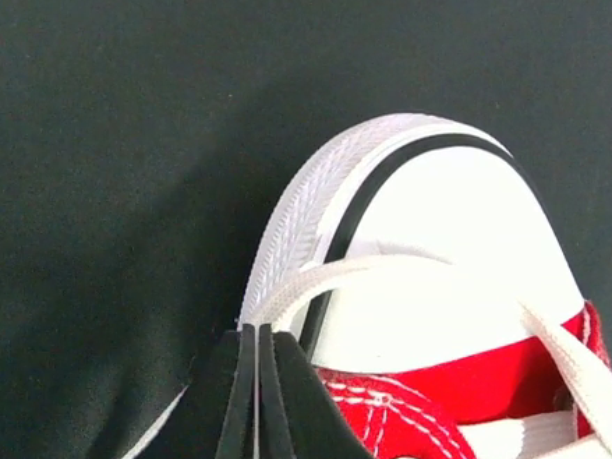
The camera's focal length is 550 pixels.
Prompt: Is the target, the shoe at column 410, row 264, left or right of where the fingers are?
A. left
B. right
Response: B

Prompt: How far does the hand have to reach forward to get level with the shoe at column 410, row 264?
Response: 0.8 cm.

